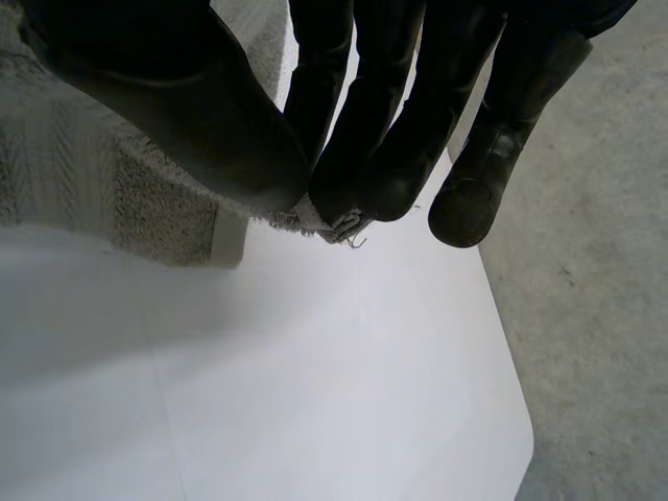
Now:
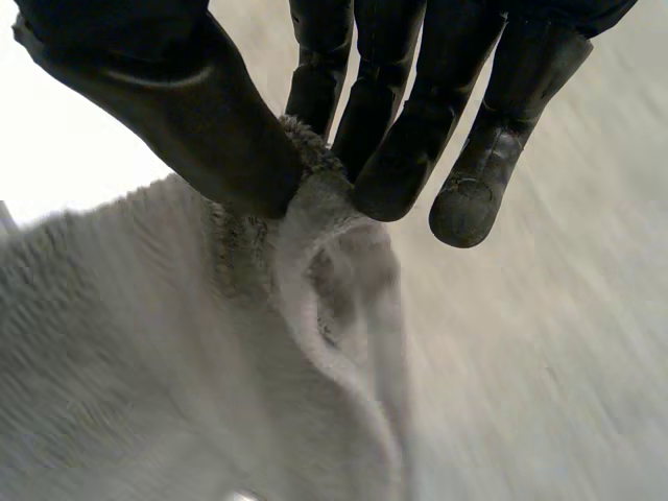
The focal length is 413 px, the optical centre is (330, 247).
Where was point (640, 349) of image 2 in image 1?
out of view
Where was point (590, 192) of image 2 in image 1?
out of view
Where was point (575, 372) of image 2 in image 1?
out of view
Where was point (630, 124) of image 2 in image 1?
out of view
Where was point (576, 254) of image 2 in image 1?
out of view
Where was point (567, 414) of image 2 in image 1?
out of view
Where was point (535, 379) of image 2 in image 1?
out of view
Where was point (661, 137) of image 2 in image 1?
out of view
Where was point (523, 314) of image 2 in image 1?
out of view
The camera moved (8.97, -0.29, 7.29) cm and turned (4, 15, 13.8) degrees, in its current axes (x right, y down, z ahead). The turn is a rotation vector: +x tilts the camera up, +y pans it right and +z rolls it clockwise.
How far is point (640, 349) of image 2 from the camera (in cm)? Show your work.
Same point in image 1: out of view, so can't triangulate
Depth by eye ≈ 47.9 cm
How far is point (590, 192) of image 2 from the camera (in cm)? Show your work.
Same point in image 1: out of view, so can't triangulate
Depth by eye ≈ 47.2 cm
